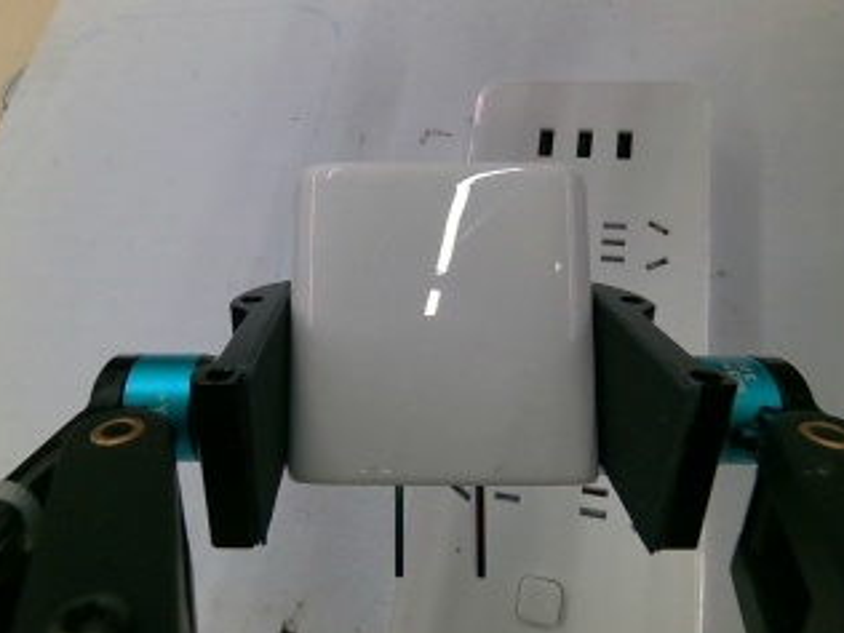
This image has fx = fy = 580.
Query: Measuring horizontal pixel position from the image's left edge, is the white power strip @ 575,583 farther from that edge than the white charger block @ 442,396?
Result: yes
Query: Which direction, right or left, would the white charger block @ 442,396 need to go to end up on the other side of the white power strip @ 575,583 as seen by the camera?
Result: right
